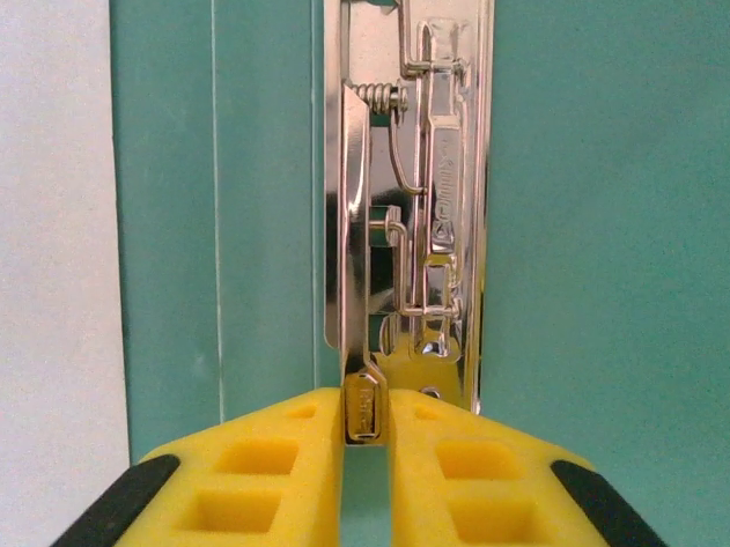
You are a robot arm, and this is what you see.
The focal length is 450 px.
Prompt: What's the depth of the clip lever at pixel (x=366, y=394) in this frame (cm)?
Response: 9.1 cm

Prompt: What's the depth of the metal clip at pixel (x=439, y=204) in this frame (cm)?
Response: 9.0 cm

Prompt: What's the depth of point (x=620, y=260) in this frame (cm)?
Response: 10.0 cm

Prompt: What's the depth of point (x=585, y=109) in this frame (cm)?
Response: 9.6 cm

